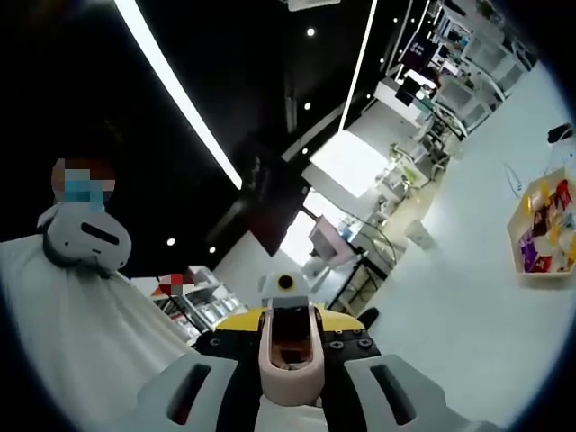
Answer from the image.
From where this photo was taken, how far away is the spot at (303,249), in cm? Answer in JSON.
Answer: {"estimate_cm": 446.9}
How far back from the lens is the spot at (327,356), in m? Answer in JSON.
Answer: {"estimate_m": 0.066}
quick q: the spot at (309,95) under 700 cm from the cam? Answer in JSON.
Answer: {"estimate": true}
